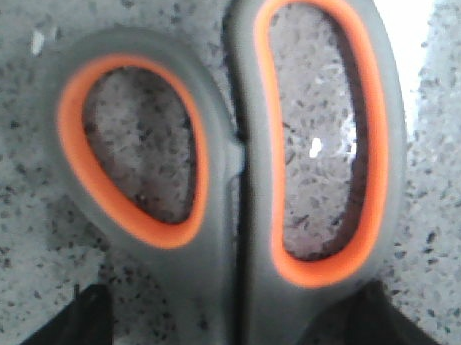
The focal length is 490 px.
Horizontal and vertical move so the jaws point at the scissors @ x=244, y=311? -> right: 0.1 in / up: 0.0 in
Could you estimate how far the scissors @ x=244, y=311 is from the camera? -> roughly 4.7 in
